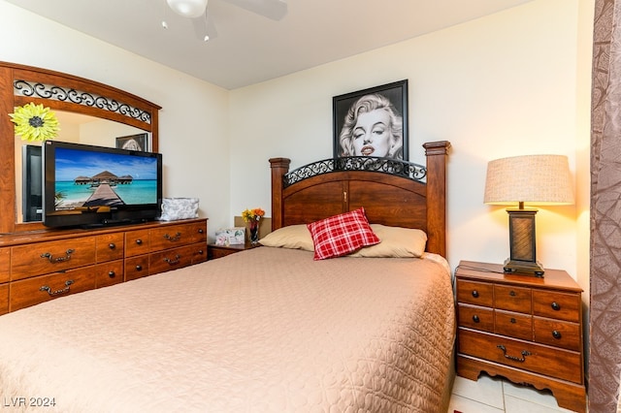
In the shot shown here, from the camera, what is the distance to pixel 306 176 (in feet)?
9.56

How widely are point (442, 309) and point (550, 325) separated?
2.17ft

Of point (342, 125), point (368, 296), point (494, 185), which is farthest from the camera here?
point (342, 125)

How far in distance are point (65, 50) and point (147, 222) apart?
1.44 metres

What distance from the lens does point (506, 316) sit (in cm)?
174

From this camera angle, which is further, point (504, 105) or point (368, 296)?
point (504, 105)

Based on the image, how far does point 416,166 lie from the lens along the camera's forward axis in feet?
7.70

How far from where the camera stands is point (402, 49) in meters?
2.48

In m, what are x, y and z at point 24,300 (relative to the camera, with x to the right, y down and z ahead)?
(-1.62, 0.53, 1.60)

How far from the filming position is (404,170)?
2422 mm

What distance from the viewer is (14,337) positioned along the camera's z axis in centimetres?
91

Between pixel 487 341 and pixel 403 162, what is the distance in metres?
1.41

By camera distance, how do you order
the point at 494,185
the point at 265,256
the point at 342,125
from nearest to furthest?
the point at 494,185, the point at 265,256, the point at 342,125

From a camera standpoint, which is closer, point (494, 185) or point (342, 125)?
point (494, 185)

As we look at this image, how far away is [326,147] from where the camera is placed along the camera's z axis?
9.36 ft

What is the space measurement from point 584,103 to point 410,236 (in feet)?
4.31

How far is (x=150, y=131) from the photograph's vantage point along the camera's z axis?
8.90ft

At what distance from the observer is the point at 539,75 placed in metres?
1.98

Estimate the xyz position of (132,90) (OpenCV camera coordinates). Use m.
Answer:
(-1.64, -1.07, 2.60)

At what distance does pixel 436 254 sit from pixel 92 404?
2132 millimetres

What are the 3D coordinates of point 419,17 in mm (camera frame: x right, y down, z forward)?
(826, -1429, 2141)

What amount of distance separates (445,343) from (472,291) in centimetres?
53
